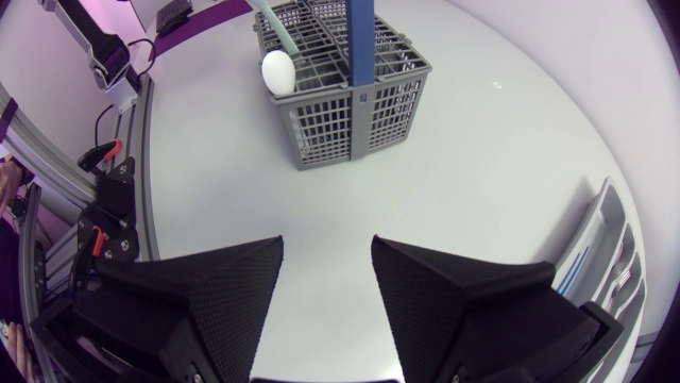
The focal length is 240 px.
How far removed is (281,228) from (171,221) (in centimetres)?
15.5

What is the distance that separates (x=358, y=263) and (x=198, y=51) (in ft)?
1.910

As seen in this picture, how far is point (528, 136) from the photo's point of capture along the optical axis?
29.7 centimetres

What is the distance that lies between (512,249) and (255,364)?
31.7 cm

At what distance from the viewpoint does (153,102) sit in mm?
392

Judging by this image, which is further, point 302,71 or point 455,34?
point 455,34

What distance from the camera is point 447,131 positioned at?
0.306m

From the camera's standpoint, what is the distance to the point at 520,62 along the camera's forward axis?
1.318ft

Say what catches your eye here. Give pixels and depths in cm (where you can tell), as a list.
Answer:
- spoon [278, 70]: 16.4 cm
- organizer [610, 245]

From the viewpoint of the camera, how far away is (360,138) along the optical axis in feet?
0.808

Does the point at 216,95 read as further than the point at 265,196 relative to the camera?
Yes

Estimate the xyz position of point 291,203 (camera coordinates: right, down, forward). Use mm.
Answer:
(-44, 28, 270)

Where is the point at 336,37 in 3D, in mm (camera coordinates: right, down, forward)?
(6, -147, 221)

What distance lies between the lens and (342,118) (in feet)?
0.716

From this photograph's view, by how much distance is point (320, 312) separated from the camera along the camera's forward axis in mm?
213

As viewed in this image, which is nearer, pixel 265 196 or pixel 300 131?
pixel 300 131

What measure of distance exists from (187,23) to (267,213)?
776 mm

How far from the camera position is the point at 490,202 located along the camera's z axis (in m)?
0.253
